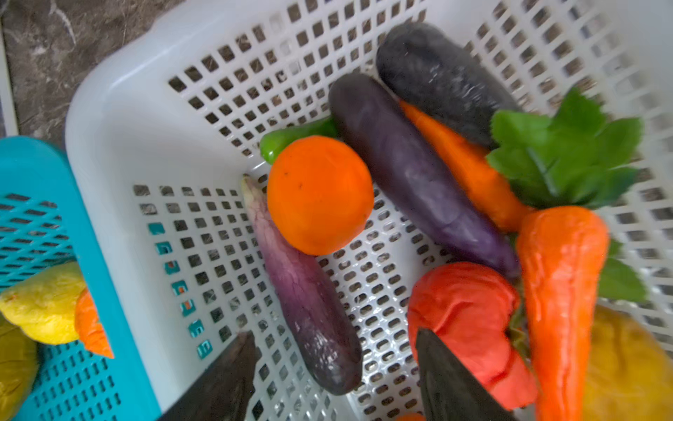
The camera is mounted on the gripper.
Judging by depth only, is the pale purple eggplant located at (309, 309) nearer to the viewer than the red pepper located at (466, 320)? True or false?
False

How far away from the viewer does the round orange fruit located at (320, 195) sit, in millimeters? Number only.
136

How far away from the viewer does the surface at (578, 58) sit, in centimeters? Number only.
12.5

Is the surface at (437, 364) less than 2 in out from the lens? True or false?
False

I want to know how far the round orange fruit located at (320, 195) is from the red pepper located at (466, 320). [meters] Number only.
0.101

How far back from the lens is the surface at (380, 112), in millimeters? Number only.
152

